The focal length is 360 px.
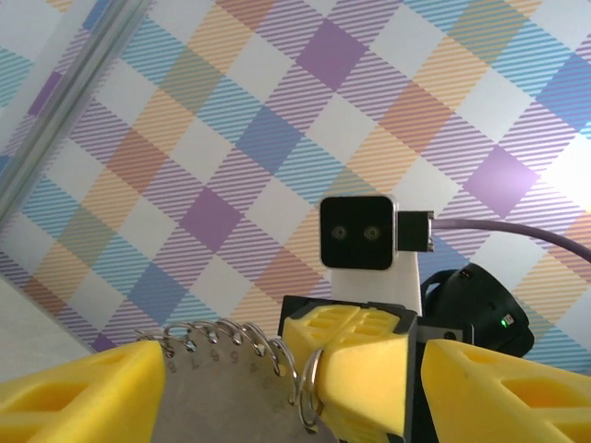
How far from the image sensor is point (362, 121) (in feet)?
2.007

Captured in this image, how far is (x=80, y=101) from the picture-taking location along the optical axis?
653 mm

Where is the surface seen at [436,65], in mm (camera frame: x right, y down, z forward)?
(239, -257, 590)

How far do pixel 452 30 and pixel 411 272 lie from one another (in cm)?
55.0

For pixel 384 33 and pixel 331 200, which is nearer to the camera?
pixel 331 200

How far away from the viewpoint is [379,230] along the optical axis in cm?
19.8

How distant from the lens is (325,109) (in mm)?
617

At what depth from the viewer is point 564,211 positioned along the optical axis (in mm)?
588

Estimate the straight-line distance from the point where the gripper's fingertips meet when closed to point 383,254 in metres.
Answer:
0.117

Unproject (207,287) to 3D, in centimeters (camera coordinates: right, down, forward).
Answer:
(-15.2, 11.9, 66.5)

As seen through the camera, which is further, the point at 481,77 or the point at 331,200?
the point at 481,77

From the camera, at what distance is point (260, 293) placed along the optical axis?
0.655 metres

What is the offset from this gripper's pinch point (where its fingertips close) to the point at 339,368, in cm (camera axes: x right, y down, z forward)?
(1.5, 1.1, 2.1)

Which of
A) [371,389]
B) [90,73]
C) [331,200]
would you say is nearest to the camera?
[371,389]

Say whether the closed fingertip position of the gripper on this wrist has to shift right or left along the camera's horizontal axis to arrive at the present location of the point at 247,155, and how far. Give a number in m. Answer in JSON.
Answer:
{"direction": "left", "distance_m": 0.077}

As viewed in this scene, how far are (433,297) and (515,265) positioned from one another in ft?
1.441

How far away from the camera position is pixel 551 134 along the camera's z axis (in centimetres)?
57.9

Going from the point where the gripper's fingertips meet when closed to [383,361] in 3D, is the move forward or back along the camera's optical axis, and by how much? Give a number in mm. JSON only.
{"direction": "forward", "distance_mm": 30}

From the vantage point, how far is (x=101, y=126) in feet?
2.183

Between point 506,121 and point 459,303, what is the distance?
0.468 m

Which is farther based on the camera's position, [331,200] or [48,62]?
[48,62]

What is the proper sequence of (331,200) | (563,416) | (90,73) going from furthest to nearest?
(90,73), (331,200), (563,416)

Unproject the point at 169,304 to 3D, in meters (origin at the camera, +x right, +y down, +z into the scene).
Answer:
(-0.225, 0.152, 0.675)

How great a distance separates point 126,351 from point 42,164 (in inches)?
29.13

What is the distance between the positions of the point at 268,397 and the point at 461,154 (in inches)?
23.19

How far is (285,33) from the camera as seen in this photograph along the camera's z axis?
2.017 feet

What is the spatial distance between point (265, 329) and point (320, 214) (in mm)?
496
